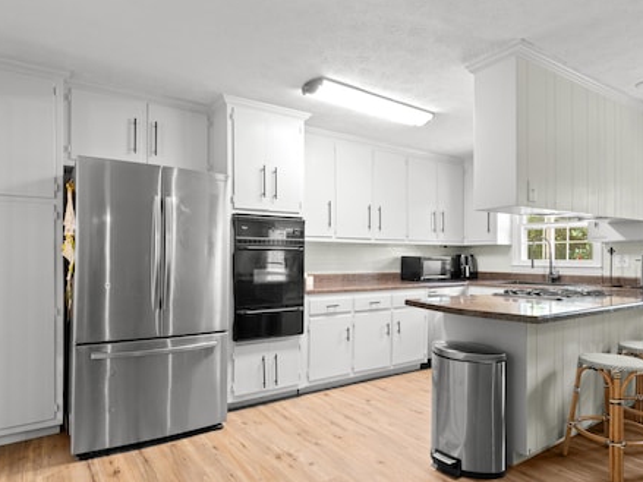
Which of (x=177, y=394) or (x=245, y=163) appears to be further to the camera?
(x=245, y=163)

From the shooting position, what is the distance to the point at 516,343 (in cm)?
255

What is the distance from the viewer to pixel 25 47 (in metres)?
2.97

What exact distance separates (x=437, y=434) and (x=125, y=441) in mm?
1999

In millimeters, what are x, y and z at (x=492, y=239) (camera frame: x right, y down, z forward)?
(2118, -18, 5489)

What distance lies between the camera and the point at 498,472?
2.42 m

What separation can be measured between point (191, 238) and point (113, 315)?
0.71 metres

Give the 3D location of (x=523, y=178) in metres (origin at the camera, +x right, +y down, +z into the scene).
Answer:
(1.26, -0.39, 2.77)

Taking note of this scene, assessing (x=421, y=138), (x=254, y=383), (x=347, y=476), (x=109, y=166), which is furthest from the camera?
(x=421, y=138)

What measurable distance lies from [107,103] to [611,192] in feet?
12.9

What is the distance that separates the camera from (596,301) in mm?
2969

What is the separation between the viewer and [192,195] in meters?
3.32

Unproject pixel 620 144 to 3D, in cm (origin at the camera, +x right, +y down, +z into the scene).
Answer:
(237, -77, 348)

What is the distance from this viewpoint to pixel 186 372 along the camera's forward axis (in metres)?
3.27

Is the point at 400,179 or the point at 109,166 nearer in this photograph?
the point at 109,166

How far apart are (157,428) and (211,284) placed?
1023mm

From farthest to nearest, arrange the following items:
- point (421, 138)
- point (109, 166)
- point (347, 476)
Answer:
point (421, 138)
point (109, 166)
point (347, 476)

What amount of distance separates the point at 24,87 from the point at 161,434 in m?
2.49

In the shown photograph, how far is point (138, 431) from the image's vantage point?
307cm

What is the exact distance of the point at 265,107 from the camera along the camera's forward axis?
3935 mm

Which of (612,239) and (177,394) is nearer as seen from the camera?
(177,394)

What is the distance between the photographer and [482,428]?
2.43 meters

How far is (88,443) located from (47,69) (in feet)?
8.08
